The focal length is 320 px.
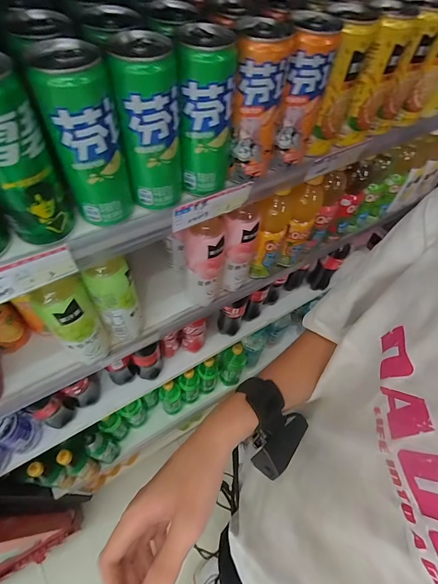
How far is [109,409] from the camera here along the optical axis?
0.741 metres

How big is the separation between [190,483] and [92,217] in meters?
0.264

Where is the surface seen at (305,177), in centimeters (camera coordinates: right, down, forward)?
(11.7, -15.5, 43.6)

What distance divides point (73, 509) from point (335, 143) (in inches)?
53.50

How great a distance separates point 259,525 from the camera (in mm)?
374

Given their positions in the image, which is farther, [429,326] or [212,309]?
[212,309]

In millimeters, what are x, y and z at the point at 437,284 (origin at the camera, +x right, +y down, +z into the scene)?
(138, -4, 203)

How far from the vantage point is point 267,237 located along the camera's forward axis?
0.526 meters

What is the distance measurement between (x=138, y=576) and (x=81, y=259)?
30.2 centimetres

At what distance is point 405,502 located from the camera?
8.29 inches

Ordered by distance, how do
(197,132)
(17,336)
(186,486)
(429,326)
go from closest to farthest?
(429,326)
(186,486)
(197,132)
(17,336)

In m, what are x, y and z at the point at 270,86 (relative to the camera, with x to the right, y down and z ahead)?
(0.048, -0.191, 0.299)

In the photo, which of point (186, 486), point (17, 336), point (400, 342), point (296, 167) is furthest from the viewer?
point (17, 336)

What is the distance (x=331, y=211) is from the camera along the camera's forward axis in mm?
578

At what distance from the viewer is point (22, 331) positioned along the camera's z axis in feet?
1.602

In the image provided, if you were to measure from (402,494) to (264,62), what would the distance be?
35.3cm

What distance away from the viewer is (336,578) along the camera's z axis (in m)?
0.262

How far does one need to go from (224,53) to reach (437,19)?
0.899 feet

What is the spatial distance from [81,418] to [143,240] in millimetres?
532

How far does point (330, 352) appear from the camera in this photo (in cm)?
35.2

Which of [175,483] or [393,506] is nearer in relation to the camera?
[393,506]

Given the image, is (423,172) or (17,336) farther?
(423,172)

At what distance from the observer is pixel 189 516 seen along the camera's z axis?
0.259 metres
